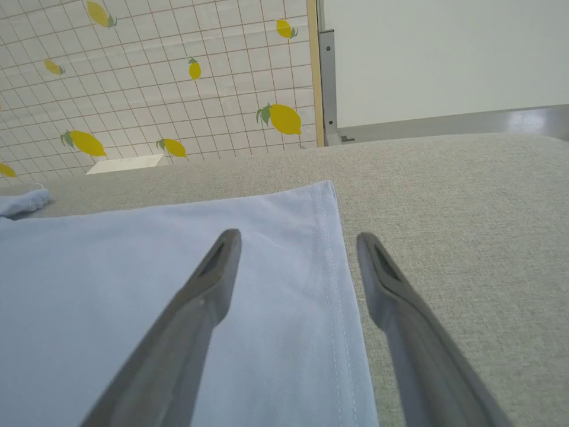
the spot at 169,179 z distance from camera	32cm
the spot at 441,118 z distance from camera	98cm
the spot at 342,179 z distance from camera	28cm
